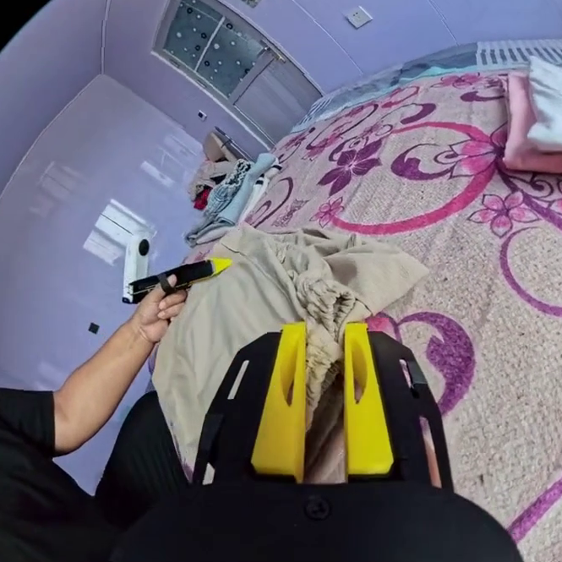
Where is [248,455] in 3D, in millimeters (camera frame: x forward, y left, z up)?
(56, 11, -48)

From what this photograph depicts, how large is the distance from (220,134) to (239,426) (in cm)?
233.7

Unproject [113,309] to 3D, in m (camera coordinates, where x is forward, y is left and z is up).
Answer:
(2.049, 1.642, -0.202)

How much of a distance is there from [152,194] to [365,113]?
7.275 feet

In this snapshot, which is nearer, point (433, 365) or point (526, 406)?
point (526, 406)

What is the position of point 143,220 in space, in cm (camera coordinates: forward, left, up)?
(212.3, 132.5, 60.9)

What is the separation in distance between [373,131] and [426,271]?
1.186ft

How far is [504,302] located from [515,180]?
0.413ft

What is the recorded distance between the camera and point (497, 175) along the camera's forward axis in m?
0.152

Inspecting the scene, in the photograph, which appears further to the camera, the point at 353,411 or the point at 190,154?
the point at 190,154

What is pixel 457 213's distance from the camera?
0.554 feet

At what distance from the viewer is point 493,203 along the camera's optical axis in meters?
0.144

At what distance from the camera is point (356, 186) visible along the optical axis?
0.316 metres

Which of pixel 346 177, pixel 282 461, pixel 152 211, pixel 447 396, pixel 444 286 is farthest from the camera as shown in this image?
pixel 152 211

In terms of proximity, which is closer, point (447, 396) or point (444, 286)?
point (447, 396)

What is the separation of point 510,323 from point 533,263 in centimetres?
4.9

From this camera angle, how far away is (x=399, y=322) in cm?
15.6

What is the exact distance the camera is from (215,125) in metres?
1.853

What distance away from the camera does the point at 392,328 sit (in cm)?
15.8

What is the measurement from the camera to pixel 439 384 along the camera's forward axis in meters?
0.111

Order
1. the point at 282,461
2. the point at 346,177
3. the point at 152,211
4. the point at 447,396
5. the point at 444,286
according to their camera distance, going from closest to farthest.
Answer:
the point at 282,461 < the point at 447,396 < the point at 444,286 < the point at 346,177 < the point at 152,211

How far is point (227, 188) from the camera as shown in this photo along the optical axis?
1.907 ft

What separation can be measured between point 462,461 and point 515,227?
0.165 m
